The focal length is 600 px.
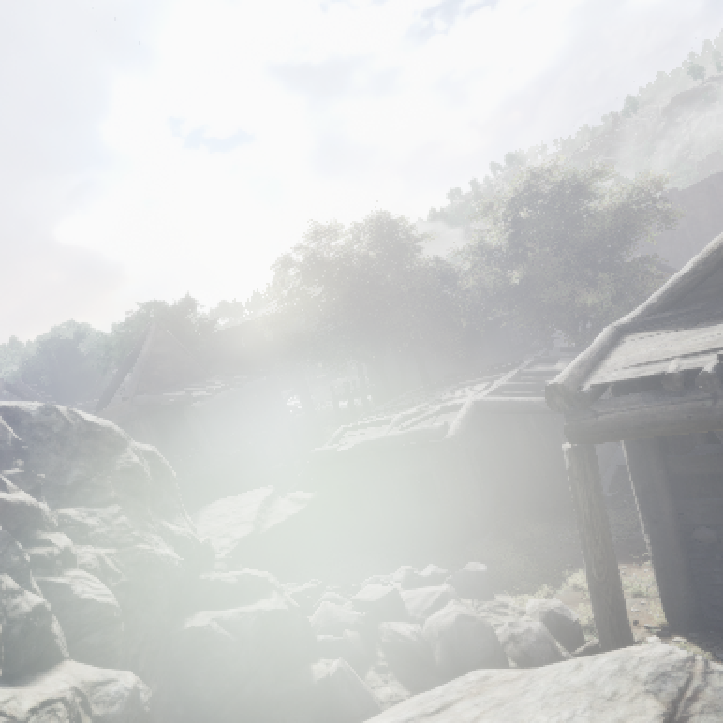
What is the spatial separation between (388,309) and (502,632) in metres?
25.2

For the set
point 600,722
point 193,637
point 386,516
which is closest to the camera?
point 600,722

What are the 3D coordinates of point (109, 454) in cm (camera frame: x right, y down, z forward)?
(-361, 133, 808)

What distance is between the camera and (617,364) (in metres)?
9.31

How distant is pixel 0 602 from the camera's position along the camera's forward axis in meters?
2.59

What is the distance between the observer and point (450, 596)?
34.3ft

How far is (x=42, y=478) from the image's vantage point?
6.40 meters

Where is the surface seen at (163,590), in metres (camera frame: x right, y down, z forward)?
(-2.46, 2.84, 7.11)

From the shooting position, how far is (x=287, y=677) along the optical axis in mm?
8564

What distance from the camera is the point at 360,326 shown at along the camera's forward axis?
32577 millimetres

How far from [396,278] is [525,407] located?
16.6 meters

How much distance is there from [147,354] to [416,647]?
18846 millimetres

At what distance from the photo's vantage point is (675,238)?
66.8 m

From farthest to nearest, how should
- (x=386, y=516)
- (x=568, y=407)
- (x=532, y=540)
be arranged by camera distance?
(x=386, y=516) → (x=532, y=540) → (x=568, y=407)

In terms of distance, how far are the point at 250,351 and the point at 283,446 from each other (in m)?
17.1

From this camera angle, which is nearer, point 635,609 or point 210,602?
point 210,602

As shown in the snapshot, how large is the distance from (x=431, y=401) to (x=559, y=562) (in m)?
7.43

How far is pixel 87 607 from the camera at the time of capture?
4.25 metres

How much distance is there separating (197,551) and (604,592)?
5.86m

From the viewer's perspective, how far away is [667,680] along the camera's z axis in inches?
257

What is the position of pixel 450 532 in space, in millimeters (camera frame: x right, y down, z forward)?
(2204, 4542, 16399)

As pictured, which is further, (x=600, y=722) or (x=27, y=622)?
(x=600, y=722)
